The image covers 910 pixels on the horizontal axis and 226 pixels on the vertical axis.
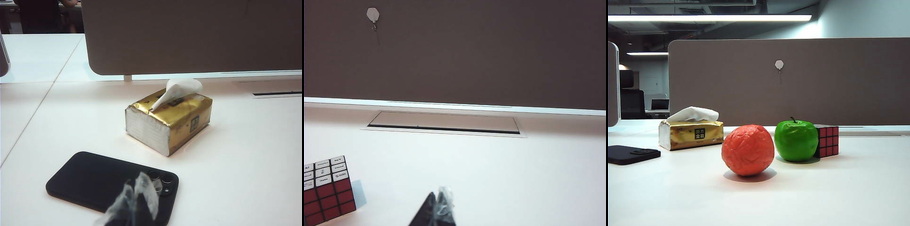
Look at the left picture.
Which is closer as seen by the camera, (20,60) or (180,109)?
(180,109)

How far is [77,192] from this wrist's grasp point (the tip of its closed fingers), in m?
0.200

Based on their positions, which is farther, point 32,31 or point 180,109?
point 32,31

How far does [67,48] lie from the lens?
89.1 centimetres

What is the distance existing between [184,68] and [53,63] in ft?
1.460

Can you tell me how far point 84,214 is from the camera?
0.250m

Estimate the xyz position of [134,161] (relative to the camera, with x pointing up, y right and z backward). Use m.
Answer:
(-0.074, -0.032, -0.329)

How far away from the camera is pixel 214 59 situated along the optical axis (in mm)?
618

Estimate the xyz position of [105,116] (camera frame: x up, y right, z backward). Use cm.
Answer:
(-0.6, -10.2, -44.2)

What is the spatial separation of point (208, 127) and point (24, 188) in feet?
1.032

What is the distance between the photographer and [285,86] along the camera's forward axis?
0.613m

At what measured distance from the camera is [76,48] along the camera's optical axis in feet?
2.937

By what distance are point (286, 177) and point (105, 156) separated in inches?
10.44

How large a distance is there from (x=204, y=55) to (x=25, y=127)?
47.3 centimetres

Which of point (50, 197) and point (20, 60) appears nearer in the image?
point (50, 197)

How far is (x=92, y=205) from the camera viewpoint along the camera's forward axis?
253 mm

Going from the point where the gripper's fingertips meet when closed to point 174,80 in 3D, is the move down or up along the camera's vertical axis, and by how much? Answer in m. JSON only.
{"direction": "up", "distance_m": 0.095}

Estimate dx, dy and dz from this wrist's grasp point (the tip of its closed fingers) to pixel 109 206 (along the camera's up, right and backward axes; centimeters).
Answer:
(-7.0, -4.4, -15.4)

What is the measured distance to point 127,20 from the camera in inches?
20.66

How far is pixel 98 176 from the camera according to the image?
0.288 metres

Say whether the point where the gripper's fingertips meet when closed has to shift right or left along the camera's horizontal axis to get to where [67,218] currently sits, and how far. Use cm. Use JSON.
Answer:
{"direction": "left", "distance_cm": 9.0}

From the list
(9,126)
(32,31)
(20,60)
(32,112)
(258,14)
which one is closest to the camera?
(9,126)

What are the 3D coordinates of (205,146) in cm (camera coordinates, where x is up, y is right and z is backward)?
(-5.7, 8.7, -36.4)

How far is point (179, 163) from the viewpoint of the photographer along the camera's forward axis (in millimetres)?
328

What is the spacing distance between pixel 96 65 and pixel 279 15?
0.511 meters

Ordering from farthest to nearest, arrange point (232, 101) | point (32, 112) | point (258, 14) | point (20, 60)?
point (20, 60) → point (258, 14) → point (232, 101) → point (32, 112)

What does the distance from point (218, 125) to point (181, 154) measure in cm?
12.2
